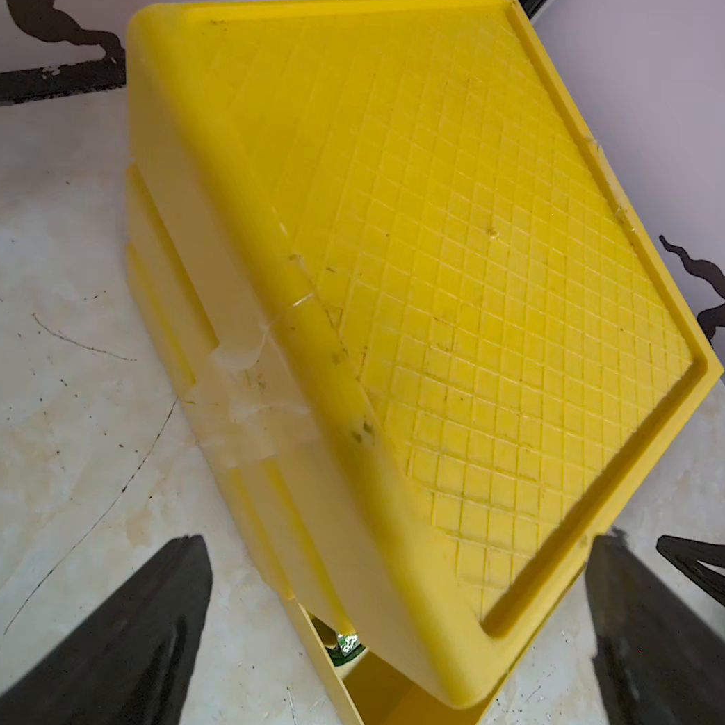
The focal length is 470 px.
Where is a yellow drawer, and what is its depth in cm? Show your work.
Location: (434, 349)
Endpoints: (231, 5), (560, 595)
Size in pixels = √((560 - 231)² + (595 - 5)²) = 676 px
Real size ≈ 19.8 cm
Depth = focal length × real size / size in pixels = 470 × 19.8 / 676 = 13.8 cm
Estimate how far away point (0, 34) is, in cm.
31.3
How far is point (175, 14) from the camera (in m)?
0.14
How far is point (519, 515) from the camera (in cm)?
14.3
